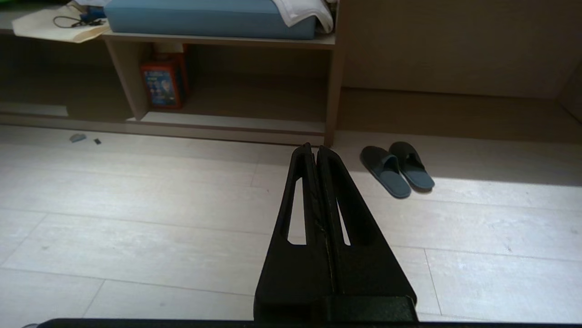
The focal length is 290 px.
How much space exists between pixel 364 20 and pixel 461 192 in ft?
2.86

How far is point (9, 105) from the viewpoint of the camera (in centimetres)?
129.9

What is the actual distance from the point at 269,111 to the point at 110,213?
0.71 meters

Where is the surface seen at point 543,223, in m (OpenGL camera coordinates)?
(0.816, -0.192, -0.954)

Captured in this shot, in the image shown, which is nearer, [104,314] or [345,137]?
[104,314]

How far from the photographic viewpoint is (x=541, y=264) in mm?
849

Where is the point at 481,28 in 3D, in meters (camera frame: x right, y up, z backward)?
(0.856, 0.624, -1.329)

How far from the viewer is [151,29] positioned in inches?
38.98

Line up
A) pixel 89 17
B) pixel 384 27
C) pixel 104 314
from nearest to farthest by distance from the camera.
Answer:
pixel 104 314 < pixel 89 17 < pixel 384 27

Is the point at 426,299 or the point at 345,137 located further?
the point at 345,137

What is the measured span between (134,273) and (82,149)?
26.62 inches

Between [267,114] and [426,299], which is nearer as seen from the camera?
[426,299]

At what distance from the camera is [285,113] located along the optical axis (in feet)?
4.18

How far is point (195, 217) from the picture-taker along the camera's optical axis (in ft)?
3.12

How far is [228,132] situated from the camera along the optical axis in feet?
4.00

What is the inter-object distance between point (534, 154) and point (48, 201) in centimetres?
184.9

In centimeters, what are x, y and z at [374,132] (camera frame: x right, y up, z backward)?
(35.7, 14.2, -130.2)

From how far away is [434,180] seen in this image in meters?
1.09

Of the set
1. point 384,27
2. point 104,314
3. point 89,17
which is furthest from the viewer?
point 384,27

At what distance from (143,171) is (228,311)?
0.64 meters

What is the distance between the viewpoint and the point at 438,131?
51.60 inches

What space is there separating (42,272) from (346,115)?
1234mm

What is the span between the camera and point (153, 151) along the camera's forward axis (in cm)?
118.8
